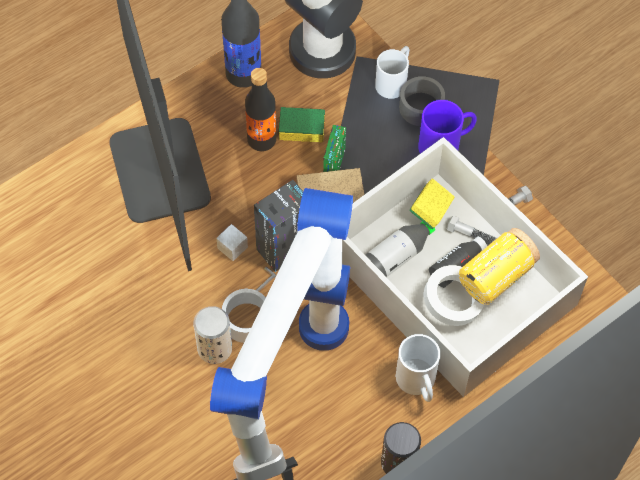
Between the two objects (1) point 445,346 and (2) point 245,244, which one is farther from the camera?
(2) point 245,244

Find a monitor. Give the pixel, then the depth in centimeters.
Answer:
[142, 155], 297.6 centimeters

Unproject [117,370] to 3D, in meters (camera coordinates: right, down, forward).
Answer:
(-0.382, 0.246, 2.761)

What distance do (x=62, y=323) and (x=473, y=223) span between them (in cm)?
82.9

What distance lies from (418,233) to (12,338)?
31.65 inches

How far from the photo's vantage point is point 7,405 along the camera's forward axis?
107.29 inches

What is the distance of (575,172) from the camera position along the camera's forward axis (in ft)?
12.606

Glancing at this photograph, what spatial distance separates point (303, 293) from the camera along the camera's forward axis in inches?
93.30

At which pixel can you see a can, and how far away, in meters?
[213,335], 2.663 meters

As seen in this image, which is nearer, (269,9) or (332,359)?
(332,359)

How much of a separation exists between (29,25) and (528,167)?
1.426 m

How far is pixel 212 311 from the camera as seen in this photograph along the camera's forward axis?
8.813 ft

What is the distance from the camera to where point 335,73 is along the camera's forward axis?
307.1 cm

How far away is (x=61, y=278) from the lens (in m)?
2.852

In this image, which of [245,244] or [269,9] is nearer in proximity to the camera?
[245,244]

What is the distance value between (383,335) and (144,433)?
0.488 meters

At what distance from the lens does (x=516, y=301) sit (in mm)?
2833

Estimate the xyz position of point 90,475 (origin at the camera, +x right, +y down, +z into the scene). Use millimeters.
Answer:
(-417, 428, 2662)

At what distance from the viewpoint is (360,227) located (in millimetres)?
2887
